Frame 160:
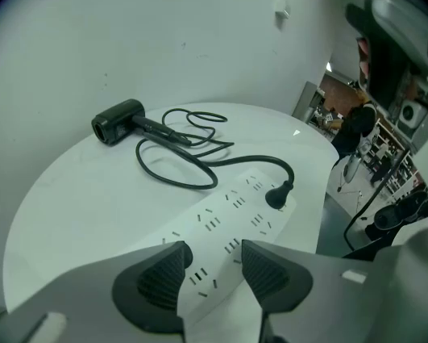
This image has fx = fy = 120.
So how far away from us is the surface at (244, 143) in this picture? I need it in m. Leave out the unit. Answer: 0.284
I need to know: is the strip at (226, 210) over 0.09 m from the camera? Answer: Yes
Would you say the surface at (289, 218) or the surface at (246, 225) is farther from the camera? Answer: surface at (289, 218)
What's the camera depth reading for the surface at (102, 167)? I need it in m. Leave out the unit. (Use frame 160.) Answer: 0.178
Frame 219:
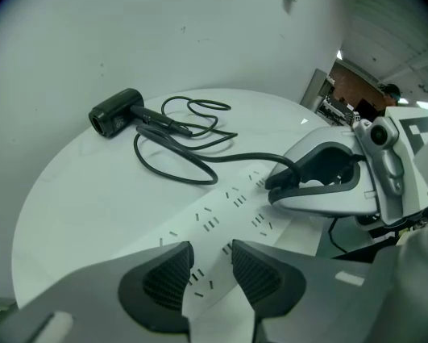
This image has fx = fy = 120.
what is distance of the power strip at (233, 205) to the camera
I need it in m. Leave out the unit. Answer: 0.140
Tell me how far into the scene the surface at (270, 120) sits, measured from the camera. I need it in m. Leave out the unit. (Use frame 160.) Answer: 0.449
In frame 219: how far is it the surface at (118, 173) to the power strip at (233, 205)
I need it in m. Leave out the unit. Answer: 0.182
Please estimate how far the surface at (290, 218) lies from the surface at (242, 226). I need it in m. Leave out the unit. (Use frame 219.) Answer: 0.073
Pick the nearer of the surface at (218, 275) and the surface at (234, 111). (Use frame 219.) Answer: surface at (218, 275)
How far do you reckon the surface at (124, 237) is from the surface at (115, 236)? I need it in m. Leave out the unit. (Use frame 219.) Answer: 0.013
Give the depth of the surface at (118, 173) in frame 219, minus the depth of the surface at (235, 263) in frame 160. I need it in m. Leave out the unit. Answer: 0.065
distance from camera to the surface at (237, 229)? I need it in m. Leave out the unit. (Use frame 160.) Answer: 0.128
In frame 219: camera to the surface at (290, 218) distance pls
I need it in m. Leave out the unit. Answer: 0.143
